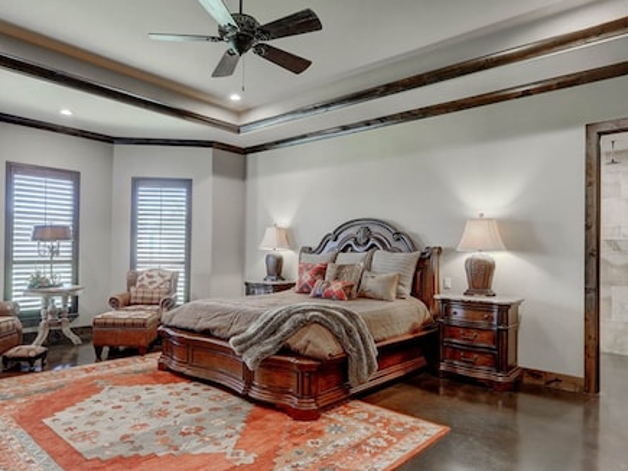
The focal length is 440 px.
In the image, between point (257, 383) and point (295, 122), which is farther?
point (295, 122)

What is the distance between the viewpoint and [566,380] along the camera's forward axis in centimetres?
416

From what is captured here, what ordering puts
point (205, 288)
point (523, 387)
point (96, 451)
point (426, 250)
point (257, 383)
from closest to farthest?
point (96, 451)
point (257, 383)
point (523, 387)
point (426, 250)
point (205, 288)

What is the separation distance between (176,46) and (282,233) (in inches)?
116

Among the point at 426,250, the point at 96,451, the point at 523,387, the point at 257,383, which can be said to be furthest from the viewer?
the point at 426,250

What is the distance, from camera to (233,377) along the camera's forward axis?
380 centimetres

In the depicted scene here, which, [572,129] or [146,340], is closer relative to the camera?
[572,129]

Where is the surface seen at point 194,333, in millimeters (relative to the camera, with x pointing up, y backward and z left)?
(-944, -4234, 1164)

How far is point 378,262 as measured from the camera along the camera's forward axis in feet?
17.0

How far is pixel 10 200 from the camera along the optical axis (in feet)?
18.4

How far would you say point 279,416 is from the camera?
329cm

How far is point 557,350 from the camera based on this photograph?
13.9 ft

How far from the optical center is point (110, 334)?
5.06 meters

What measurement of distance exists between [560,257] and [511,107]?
1590 millimetres

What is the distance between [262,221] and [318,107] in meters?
2.23

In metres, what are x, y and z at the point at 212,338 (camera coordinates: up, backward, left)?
(-0.95, -4.03, 0.93)

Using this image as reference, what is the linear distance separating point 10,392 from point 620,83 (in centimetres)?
596

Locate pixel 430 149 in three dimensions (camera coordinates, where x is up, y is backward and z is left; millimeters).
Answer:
(983, -5202, -1335)

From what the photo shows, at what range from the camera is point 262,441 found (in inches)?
112

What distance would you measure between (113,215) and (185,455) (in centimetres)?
486

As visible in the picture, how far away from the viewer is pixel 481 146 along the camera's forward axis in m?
4.84

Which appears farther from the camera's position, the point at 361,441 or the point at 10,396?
the point at 10,396

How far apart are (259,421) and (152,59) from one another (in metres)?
3.64
